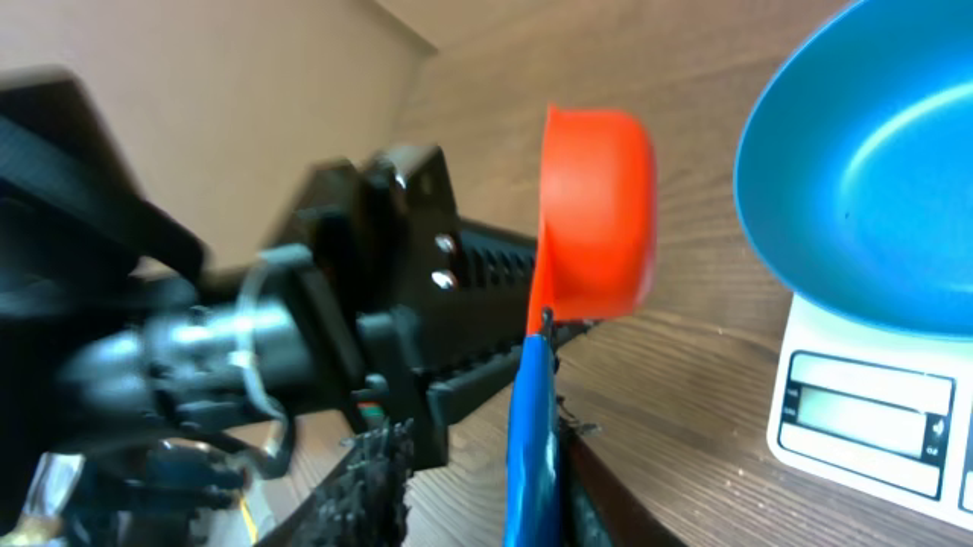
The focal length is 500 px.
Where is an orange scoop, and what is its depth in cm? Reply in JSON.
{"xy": [596, 234], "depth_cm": 12.3}
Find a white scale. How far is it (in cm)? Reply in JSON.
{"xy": [873, 389], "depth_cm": 24.4}
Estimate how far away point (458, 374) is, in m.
0.15
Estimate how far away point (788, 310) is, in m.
0.30
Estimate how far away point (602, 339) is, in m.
0.40
